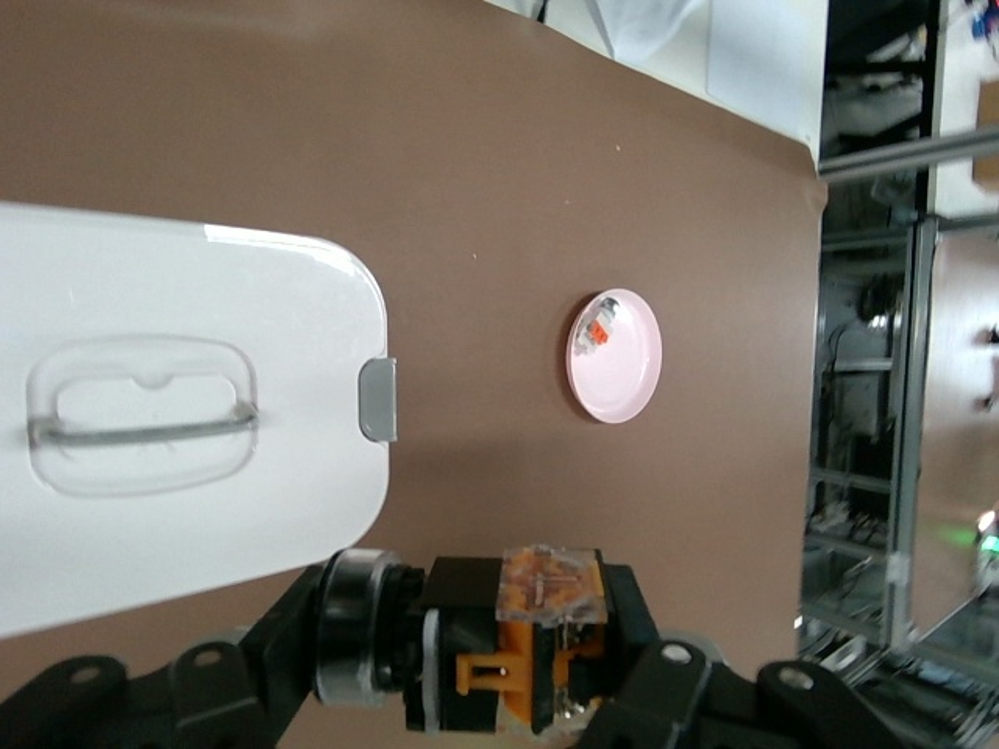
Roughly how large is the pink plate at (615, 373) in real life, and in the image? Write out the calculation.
Physical size ≈ 18.3 cm
Edges: (614, 289), (614, 422)
Size in the image = 422 − 289 = 133 px
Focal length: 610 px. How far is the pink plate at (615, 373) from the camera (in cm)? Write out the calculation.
Depth = focal length × physical size / size in the image = 610 × 18.3 / 133 = 83.9 cm
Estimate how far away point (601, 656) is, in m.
0.12
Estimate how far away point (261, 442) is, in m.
0.41
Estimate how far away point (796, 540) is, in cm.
122.7
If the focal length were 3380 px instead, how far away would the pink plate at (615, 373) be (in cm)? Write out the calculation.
Depth = focal length × physical size / size in the image = 3380 × 18.3 / 133 = 465.1 cm
